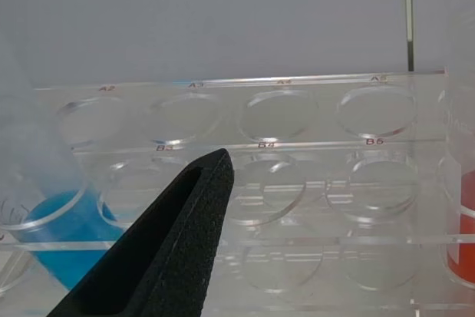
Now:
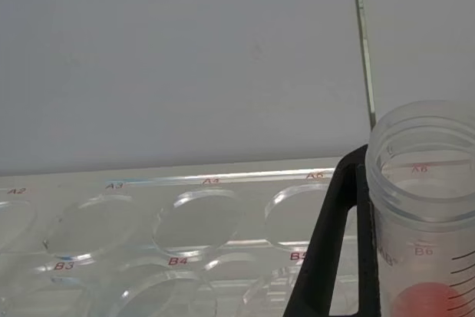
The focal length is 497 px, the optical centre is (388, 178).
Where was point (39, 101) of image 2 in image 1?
[128, 2]
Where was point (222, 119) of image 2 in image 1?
[295, 23]
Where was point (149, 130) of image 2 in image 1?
[226, 33]
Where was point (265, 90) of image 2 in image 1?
out of view
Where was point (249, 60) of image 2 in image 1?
out of view
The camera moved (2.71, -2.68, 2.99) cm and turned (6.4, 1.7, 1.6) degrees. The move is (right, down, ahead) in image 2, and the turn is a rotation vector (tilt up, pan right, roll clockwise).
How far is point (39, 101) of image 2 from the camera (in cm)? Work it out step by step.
Match in image 1: (128, 2)
Lens distortion: small
With the camera's turn undone = (128, 2) rotated by (-6.4, -1.7, -1.6) degrees = (114, 67)
Disparity in x = 114 − 39 = 75 px
Pixels from centre = 114 − 388 = -274 px
Depth = (focal length × move right − pixels from centre × move ahead) / disparity = (497 × 2.71 − (-274) × 2.99) / 75 = (1346.87 − (-819.26)) / 75 = 2166.13 / 75 = 28.9 cm
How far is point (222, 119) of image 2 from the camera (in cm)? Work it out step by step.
Match in image 1: (295, 23)
Lens distortion: small
With the camera's turn undone = (295, 23) rotated by (-6.4, -1.7, -1.6) degrees = (279, 84)
Disparity in x = 279 − 222 = 57 px
Pixels from centre = 279 − 388 = -109 px
Depth = (focal length × move right − pixels from centre × move ahead) / disparity = (497 × 2.71 − (-109) × 2.99) / 57 = (1346.87 − (-325.91)) / 57 = 1672.78 / 57 = 29.3 cm
